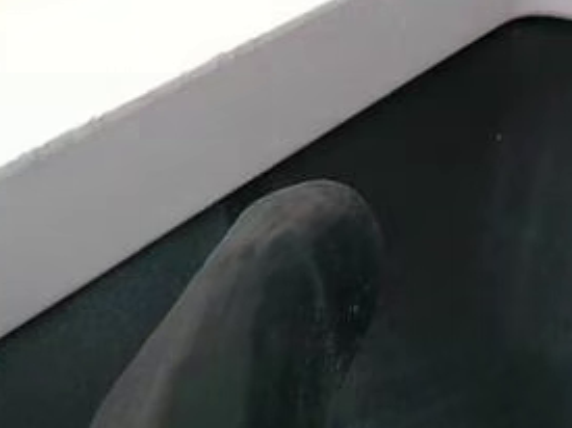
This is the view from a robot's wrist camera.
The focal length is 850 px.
- What's farther from the viewpoint: the spot at <256, 370> or the spot at <460, 360>?
- The spot at <460, 360> is further.
- Check whether the distance from the camera to the spot at <204, 115> is below 0.06 m.
- no
- If you stretched a string from the spot at <570, 117> straight to the spot at <256, 370>, how long would it be?
- Roughly 0.127 m in a straight line.
- Give me the depth of the spot at <570, 117>.
- Around 0.172 m.
